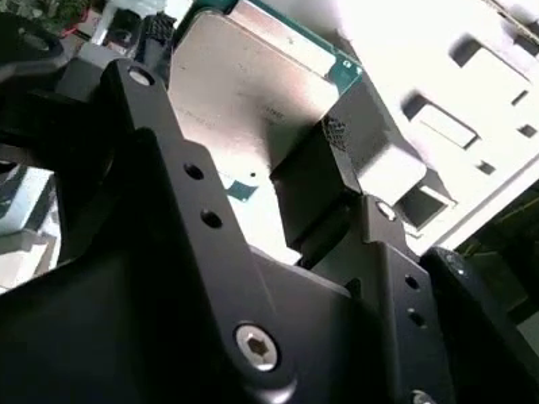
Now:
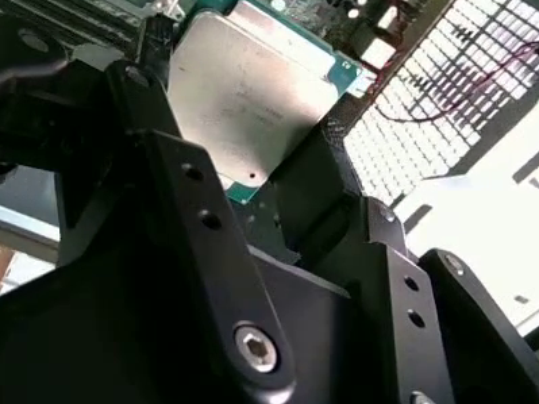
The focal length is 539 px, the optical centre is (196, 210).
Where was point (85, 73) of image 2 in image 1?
on the gripper
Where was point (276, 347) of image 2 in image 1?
on the gripper
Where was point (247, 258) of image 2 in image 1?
on the gripper
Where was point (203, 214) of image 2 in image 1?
on the gripper
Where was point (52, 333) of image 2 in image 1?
on the gripper
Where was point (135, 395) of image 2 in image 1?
on the gripper
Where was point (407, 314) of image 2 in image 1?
on the gripper
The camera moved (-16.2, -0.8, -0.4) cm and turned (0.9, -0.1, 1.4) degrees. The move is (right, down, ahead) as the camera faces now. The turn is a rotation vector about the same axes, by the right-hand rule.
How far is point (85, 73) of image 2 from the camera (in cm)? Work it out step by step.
Same point in image 1: it moves with the camera, so can't triangulate
Estimated depth ≈ 11.6 cm
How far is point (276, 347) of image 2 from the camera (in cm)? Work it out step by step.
Same point in image 1: it moves with the camera, so can't triangulate
Estimated depth ≈ 7.1 cm
